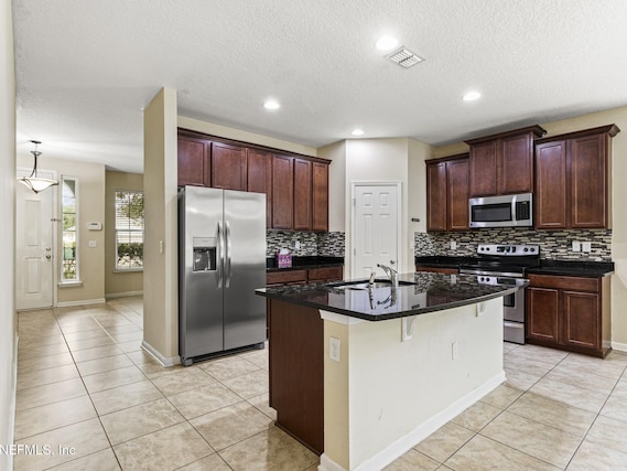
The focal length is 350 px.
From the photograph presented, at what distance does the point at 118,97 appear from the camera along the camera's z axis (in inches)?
143

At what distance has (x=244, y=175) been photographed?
14.8 feet

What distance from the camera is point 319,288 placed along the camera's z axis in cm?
244

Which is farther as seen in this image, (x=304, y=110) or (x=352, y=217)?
(x=352, y=217)

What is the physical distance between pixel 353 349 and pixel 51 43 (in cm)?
310

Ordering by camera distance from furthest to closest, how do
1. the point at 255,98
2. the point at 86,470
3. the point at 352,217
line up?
the point at 352,217 > the point at 255,98 > the point at 86,470

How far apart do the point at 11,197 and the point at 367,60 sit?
2.96m

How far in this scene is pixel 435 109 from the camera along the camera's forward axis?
408cm

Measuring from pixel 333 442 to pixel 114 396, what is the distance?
1.93 meters

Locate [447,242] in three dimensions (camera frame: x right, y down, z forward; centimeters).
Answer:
(213, 10, 559)

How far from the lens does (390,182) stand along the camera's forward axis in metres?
5.17

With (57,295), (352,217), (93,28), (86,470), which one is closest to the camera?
(86,470)

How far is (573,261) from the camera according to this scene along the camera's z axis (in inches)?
169

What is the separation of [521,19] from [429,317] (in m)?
2.09

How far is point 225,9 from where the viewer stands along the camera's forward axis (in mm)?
2267

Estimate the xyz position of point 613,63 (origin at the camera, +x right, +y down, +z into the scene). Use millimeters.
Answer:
(2522, -1448, 2996)

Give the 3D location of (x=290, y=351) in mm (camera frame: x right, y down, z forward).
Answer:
(-148, 736, 2228)

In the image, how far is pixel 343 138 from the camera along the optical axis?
5.24m

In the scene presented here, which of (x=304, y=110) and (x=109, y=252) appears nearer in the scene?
(x=304, y=110)

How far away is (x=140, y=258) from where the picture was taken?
7.70 metres

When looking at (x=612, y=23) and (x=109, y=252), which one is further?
(x=109, y=252)

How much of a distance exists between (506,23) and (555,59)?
2.64 feet

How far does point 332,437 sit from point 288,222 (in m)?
3.42
